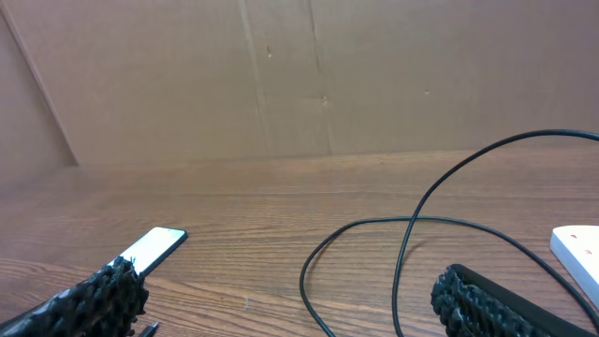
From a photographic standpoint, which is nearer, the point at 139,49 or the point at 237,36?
the point at 237,36

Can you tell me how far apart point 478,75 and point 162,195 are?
25.00 inches

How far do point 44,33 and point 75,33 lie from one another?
0.355 ft

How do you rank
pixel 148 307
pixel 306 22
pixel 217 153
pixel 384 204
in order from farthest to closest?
pixel 217 153 → pixel 306 22 → pixel 384 204 → pixel 148 307

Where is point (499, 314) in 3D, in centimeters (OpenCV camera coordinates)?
(4.8, 3.5, 7.1)

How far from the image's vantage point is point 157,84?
723 millimetres

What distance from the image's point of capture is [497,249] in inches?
12.90

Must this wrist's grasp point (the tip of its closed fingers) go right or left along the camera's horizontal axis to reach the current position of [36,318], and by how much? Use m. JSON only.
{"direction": "left", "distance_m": 0.051}

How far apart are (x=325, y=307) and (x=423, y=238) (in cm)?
15.0

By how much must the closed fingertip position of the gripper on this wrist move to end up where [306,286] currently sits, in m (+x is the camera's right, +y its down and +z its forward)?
(0.011, 0.098, 0.240)

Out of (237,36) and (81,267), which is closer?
(81,267)

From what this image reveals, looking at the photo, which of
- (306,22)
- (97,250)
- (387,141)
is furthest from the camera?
(387,141)

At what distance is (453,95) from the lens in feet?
1.730

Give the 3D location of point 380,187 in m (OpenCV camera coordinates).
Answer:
(0.135, 0.033, 0.489)

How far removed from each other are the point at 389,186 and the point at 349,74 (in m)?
0.228

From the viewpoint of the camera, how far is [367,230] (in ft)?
1.315

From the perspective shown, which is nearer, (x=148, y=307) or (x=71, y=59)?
(x=148, y=307)

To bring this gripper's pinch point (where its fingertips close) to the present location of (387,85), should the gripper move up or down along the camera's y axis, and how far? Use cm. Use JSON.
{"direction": "up", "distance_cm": 18.4}

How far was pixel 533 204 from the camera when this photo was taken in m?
0.382

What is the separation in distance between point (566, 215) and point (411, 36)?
343mm

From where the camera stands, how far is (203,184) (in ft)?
2.098

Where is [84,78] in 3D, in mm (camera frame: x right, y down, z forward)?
(-558, -234, 791)

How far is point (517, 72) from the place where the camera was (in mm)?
484

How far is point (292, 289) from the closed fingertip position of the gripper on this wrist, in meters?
0.260

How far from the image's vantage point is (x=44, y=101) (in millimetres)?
881

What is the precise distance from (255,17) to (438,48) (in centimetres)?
33.9

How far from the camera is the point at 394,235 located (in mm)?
381
